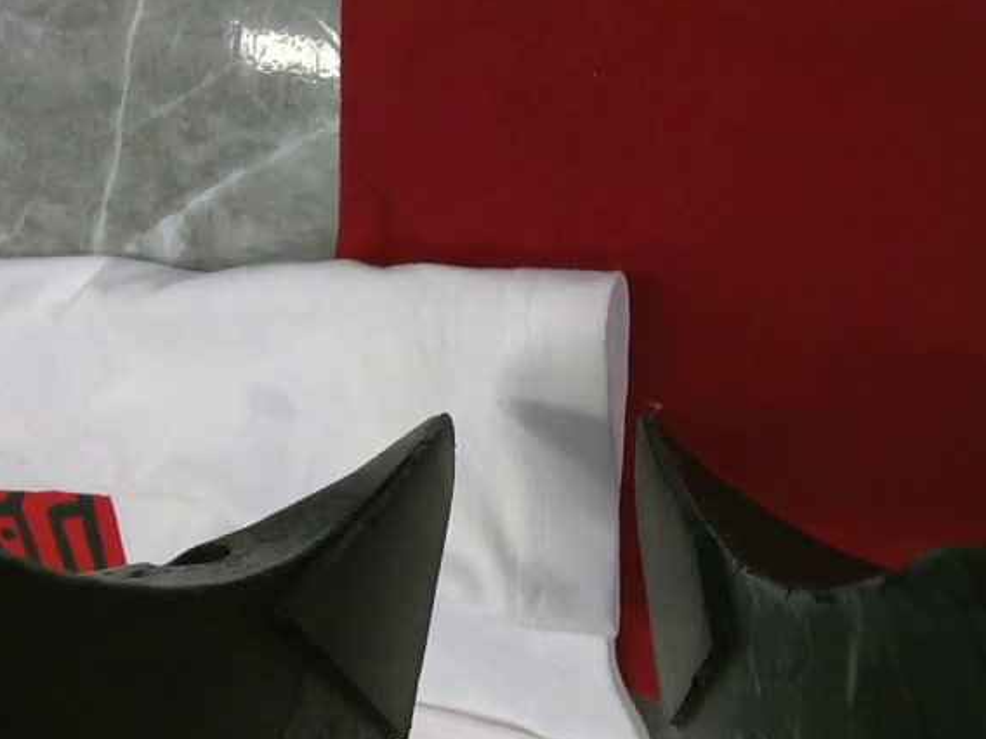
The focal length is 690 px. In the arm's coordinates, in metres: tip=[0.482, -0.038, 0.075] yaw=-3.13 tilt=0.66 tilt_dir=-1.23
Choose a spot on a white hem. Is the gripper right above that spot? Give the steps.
White hem: pixel (346, 354)
Spot straight below the gripper: (552, 421)
Offset right in the picture ≈ -0.062 m
Offset up in the picture ≈ 0.009 m
Picture right, in the arm's axes = (cos(yaw), sin(yaw)) = (cos(-3.13), sin(-3.13)) = (-1.000, -0.012)
Picture up, in the arm's axes = (-sin(yaw), cos(yaw)) = (0.012, -1.000)
Move = offset right × picture right + offset up × picture up = -0.062 × (-1.000, -0.012) + 0.009 × (0.012, -1.000) = (0.062, -0.008) m
Target = tip + move = (0.482, -0.038) + (0.062, -0.008) = (0.544, -0.046) m
Length of the move = √(0.062² + (-0.008)²) = 0.063 m
Lined up (within 0.02 m)? 0.063 ≥ 0.02, so no
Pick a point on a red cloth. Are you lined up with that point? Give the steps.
Red cloth: pixel (778, 198)
Spot straight below the gripper: (552, 421)
Offset right in the picture ≈ 0.048 m
Offset up in the picture ≈ 0.050 m
Picture right, in the arm's axes = (cos(yaw), sin(yaw)) = (cos(-3.13), sin(-3.13)) = (-1.000, -0.012)
Picture up, in the arm's axes = (-sin(yaw), cos(yaw)) = (0.012, -1.000)
Move = offset right × picture right + offset up × picture up = 0.048 × (-1.000, -0.012) + 0.050 × (0.012, -1.000) = (-0.047, -0.051) m
Target = tip + move = (0.482, -0.038) + (-0.047, -0.051) = (0.435, -0.089) m
Length of the move = √((-0.047)² + (-0.051)²) = 0.069 m
Lined up (within 0.02 m)? 0.069 ≥ 0.02, so no
